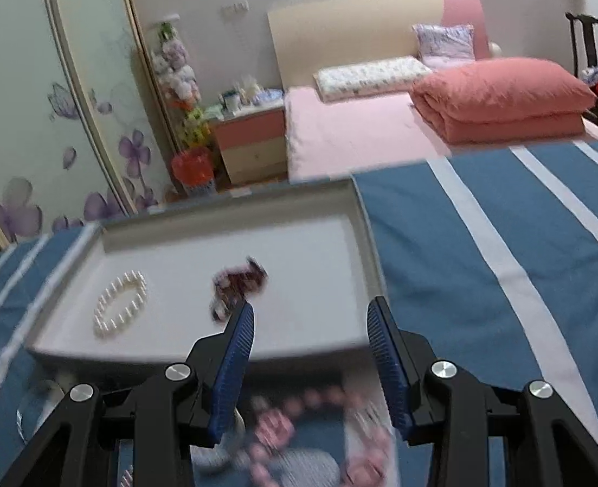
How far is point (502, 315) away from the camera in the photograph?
208 mm

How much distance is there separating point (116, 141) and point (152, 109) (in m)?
0.560

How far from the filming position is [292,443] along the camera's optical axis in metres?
0.177

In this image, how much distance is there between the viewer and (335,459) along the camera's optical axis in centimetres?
16.3

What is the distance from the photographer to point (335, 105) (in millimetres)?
1616

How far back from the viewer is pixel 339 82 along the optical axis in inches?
65.61

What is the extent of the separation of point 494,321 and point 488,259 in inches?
2.60

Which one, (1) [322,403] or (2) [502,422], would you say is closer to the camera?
(2) [502,422]

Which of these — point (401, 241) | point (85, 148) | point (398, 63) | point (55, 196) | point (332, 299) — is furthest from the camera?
point (398, 63)

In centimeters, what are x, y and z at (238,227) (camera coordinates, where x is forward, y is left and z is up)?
(36.6, 6.6, 1.8)

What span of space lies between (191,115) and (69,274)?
6.302 feet

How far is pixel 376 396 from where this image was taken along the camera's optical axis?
0.622ft

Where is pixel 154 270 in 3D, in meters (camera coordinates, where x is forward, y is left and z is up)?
(0.339, 0.156, -0.031)

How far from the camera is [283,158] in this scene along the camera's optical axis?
6.651 ft

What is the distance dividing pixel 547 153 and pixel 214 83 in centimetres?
214.8

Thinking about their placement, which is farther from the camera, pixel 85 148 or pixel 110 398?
pixel 85 148

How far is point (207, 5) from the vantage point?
1720mm

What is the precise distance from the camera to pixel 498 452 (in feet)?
0.451

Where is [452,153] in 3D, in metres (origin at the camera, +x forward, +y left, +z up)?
(1.039, -0.530, 0.304)

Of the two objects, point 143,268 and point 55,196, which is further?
point 55,196

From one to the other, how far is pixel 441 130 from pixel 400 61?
3.088 ft

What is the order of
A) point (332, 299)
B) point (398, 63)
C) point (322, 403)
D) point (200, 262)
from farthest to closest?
point (398, 63) → point (200, 262) → point (332, 299) → point (322, 403)

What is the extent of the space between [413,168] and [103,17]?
200.0 cm
